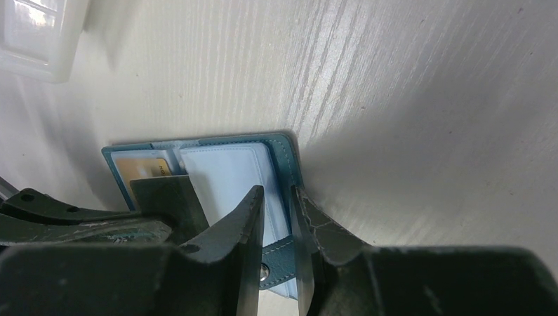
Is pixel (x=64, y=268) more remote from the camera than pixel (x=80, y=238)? nope
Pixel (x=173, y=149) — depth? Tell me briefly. Approximately 18.6 cm.
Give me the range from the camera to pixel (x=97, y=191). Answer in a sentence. It's roughly 26.9 cm from the lens.
